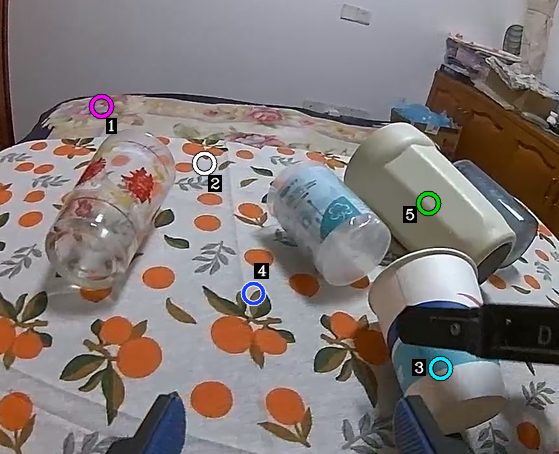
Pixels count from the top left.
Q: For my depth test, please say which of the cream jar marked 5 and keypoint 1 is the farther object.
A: keypoint 1
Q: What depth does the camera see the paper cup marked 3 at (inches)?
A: 6.3
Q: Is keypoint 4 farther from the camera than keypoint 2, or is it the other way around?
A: keypoint 2
